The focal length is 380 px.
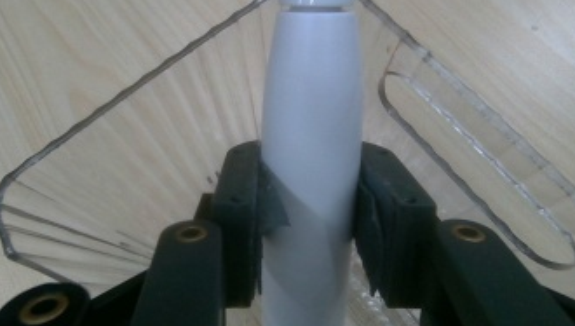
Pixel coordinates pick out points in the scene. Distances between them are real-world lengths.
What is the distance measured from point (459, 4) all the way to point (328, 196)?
0.641 ft

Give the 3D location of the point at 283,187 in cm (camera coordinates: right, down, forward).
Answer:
(-0.1, 0.6, 8.7)

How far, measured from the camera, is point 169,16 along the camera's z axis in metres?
0.222

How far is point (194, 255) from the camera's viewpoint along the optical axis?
2.48 inches

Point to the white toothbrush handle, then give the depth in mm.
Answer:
(309, 138), 83 mm

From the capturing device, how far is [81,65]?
0.211m

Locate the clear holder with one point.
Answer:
(164, 147)

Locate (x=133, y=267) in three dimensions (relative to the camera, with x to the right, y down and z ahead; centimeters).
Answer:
(-7.2, 4.9, 17.5)

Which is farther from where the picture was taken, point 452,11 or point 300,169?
point 452,11

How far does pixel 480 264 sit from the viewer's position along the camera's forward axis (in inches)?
2.47

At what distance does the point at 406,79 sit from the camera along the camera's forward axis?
0.208 m

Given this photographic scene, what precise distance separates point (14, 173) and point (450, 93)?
0.233 m

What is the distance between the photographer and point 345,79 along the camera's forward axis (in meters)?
0.082

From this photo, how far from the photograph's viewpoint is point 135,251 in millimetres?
177

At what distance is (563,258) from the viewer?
178 mm

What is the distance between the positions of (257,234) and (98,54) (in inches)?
7.42

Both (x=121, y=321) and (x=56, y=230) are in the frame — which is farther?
(x=56, y=230)

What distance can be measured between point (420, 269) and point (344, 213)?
0.021 m
